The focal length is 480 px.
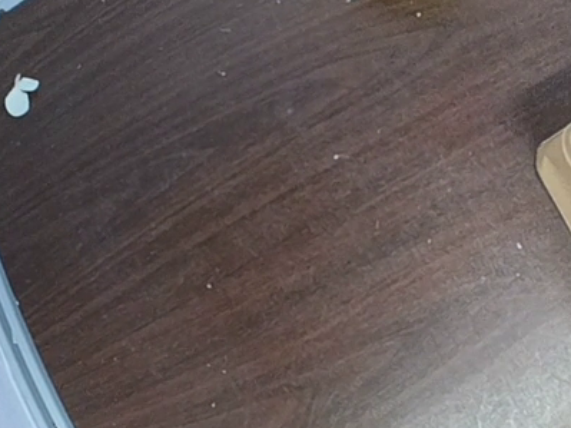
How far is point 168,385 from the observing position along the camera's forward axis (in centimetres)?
32.7

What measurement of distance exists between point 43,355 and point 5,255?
89 mm

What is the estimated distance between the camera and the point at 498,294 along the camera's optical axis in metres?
0.326

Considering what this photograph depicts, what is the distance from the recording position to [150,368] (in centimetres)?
33.0

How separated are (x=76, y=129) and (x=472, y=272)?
32.7 centimetres

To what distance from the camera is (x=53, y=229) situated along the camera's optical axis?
0.351 metres

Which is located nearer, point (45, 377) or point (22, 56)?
point (45, 377)

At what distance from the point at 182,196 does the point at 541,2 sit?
1.162 feet

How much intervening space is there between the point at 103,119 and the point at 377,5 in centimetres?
24.1

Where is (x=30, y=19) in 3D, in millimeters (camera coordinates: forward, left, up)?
(387, 237, 187)

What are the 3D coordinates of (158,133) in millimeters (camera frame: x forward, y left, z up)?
(359, 97, 62)

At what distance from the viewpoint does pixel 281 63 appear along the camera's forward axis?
1.193ft

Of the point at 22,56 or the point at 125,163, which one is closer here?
the point at 125,163

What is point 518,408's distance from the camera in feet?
1.021

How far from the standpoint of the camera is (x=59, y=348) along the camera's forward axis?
13.19 inches

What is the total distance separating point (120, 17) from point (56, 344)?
0.910 ft

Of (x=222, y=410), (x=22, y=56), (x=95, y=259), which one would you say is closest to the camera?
(x=222, y=410)

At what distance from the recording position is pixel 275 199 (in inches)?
13.61

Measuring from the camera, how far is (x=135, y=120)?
362 millimetres

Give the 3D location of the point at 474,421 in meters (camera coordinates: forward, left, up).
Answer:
(0.312, -0.140, -0.150)

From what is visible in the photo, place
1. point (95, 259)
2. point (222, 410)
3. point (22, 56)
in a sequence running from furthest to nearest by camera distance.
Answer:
point (22, 56) > point (95, 259) > point (222, 410)

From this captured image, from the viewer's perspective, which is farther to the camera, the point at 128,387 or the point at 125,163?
the point at 125,163

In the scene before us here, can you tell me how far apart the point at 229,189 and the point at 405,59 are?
0.561 ft
